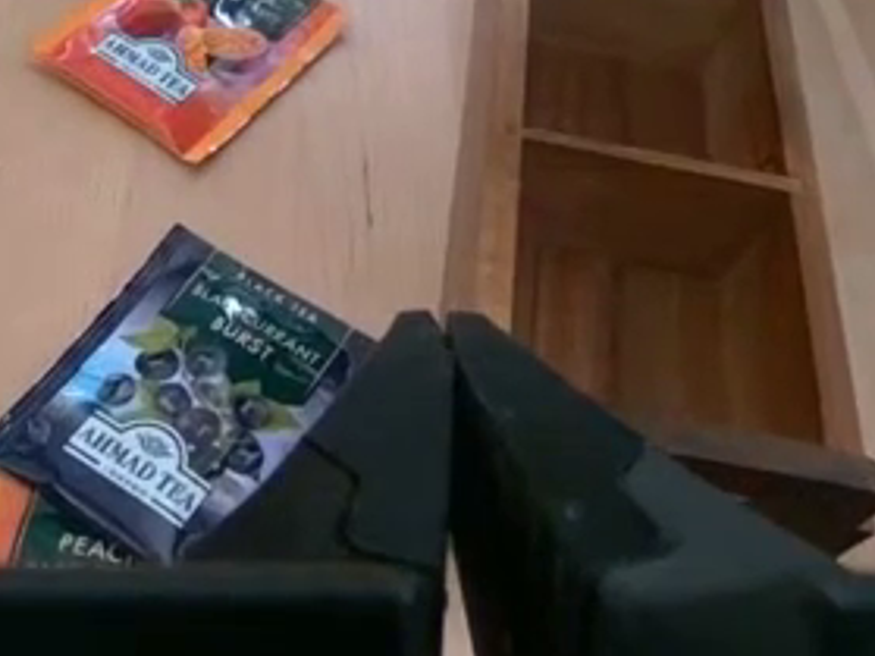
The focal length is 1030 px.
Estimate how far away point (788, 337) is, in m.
0.224
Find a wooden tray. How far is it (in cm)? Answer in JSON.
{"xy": [638, 249], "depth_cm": 26.2}
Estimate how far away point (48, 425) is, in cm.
22.9
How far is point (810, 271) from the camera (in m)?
0.224
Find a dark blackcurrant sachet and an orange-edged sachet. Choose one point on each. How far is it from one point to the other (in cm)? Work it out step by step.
Dark blackcurrant sachet: pixel (164, 419), depth ~ 23.3 cm
Orange-edged sachet: pixel (192, 42), depth ~ 30.5 cm
Gap across the image ~ 9.7 cm
Depth gap = 30.5 - 23.3 = 7.2 cm
Straight-line distance = sqrt(gap across the image**2 + depth gap**2) = sqrt(9.7**2 + 7.2**2) = 12.1 cm
